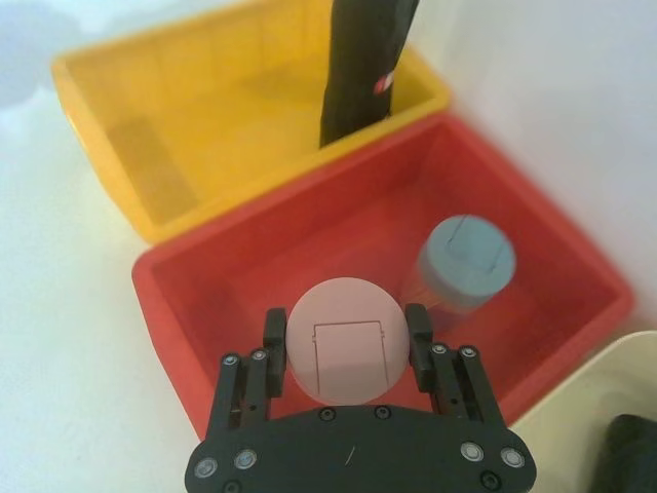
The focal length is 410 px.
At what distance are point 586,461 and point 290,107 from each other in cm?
34.8

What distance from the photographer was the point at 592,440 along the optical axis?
0.255 m

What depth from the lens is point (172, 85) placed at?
34.1 centimetres

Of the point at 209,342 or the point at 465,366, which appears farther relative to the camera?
the point at 209,342

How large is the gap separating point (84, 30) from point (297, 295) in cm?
33.9

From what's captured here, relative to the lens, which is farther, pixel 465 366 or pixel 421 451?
pixel 465 366

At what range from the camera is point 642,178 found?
0.226 m

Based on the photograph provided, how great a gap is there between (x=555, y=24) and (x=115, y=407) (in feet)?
1.136

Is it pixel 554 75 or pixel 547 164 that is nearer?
pixel 554 75

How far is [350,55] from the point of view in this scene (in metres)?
0.243

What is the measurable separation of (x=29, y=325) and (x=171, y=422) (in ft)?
0.390

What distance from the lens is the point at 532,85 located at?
254 mm

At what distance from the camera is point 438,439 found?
0.106m

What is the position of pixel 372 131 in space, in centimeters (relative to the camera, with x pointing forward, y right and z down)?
(27.4, 2.8, -7.7)

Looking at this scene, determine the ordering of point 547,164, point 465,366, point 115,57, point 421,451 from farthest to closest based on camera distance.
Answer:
point 115,57
point 547,164
point 465,366
point 421,451

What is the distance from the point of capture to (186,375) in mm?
193

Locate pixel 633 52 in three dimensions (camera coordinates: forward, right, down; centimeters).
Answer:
(20.3, 15.5, -9.8)

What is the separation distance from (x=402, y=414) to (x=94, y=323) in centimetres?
23.6

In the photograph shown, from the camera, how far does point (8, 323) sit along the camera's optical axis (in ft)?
0.873

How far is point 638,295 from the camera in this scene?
252mm

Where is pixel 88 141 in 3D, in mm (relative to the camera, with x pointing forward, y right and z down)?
(253, -153, -66)

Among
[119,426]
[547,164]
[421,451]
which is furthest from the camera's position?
[547,164]

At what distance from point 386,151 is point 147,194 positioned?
0.189 meters
